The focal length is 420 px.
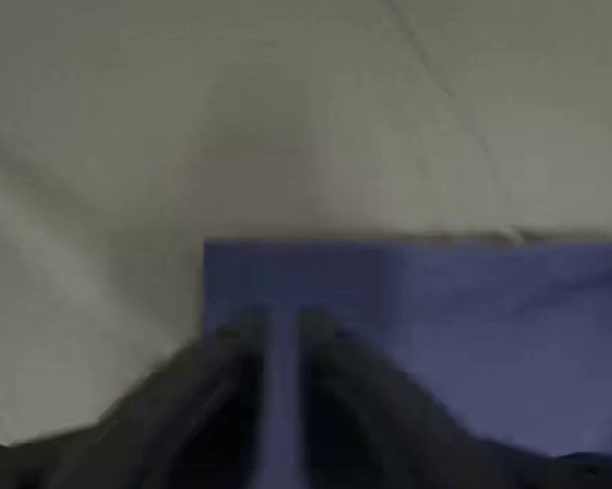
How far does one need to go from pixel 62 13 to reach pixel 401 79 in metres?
0.15

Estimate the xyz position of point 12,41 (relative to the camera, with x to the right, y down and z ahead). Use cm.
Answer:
(-13.5, -8.4, 14.5)

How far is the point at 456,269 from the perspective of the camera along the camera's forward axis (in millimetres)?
141

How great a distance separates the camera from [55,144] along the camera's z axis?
0.444 feet

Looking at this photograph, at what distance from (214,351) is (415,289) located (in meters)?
0.07

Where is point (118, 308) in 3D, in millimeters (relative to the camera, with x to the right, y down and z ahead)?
(-58, 22, 125)

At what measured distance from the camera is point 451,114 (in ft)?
0.50

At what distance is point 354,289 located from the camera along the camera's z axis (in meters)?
0.14

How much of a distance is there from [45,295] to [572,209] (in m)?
0.19

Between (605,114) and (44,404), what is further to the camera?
(605,114)

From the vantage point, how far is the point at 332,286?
135mm

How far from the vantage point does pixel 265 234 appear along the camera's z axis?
0.443 ft

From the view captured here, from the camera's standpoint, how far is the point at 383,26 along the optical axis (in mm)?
160

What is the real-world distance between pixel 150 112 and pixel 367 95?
82 millimetres

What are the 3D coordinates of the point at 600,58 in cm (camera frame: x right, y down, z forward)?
(15.5, -8.5, 16.9)

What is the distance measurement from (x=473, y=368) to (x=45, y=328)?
140 mm

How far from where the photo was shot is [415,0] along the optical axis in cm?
16.7

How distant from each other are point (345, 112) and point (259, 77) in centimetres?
3.5

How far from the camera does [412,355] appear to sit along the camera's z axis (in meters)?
0.14
